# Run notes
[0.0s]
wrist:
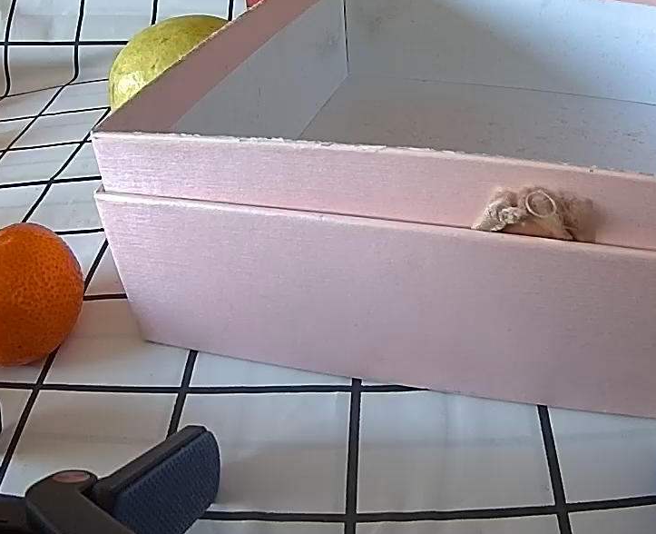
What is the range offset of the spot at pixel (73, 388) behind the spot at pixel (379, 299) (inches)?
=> around 1.1 inches
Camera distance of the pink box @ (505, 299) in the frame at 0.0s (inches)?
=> around 5.7 inches
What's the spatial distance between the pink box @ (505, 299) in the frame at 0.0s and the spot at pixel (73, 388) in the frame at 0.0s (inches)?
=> around 4.8 inches
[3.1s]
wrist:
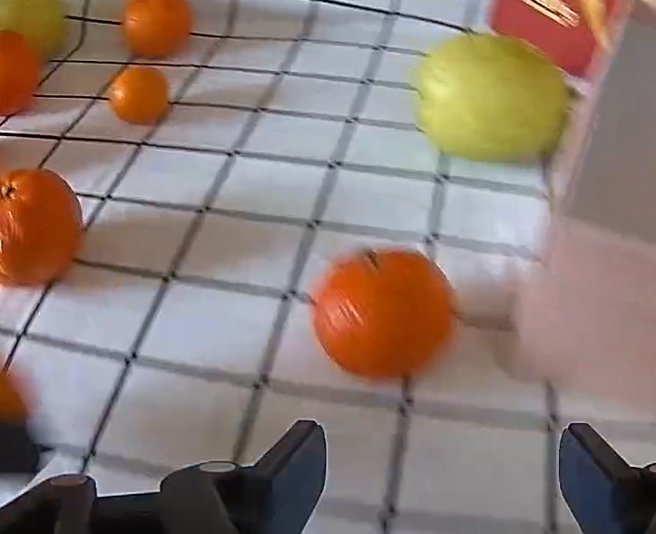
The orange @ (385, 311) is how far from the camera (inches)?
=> around 7.8 inches
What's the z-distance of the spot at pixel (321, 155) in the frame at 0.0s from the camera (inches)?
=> around 5.5 inches
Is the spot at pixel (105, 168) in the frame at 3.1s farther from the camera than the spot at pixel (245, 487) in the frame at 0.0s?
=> yes
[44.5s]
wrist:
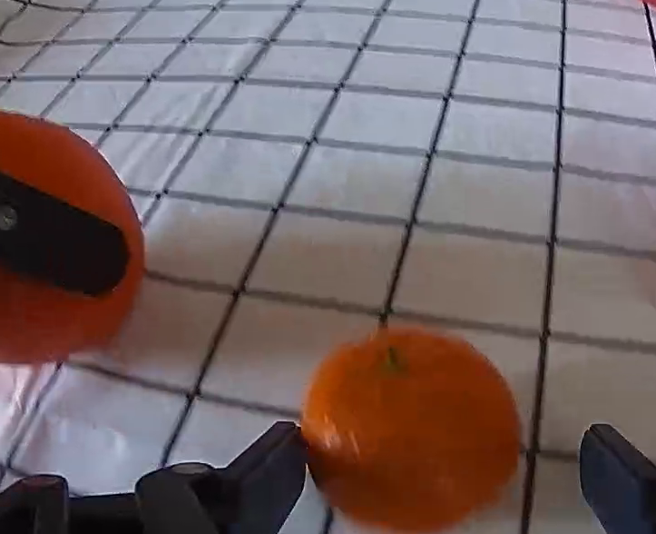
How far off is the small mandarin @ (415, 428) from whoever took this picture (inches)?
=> around 4.6 inches
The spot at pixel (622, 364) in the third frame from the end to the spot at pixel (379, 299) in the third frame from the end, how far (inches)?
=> around 2.3 inches
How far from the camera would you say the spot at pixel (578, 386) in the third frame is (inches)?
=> around 6.9 inches
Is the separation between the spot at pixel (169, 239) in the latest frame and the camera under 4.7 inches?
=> no
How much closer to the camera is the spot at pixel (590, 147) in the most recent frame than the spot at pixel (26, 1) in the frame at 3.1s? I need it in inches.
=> 3.7 inches
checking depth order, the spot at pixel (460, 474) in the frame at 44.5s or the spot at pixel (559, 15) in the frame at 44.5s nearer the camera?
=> the spot at pixel (460, 474) in the frame at 44.5s
